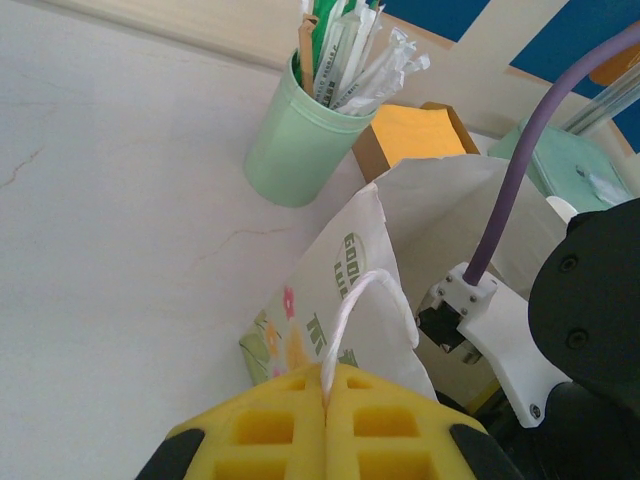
At what distance from the camera does the surface at [257, 43] appear?
=> Approximately 606 mm.
At what distance from the camera does the surface at [259, 247] appear?
=> Approximately 442 mm.
At what distance from the camera does the surface at [387, 397] appear?
=> Approximately 73 mm.
At what distance from the camera does the surface at [607, 388] appear?
=> Approximately 95 mm.
At what distance from the camera does the surface at [536, 410] appear?
=> Approximately 169 mm.
At what distance from the camera does the surface at [237, 27] appear?
=> Approximately 579 mm.
Find the distance between the surface at [614, 385] and the camera.
=> 94 mm or so.
Find the real distance, not the image one, between the surface at [387, 397] and the surface at [257, 43].
=> Around 637 mm.
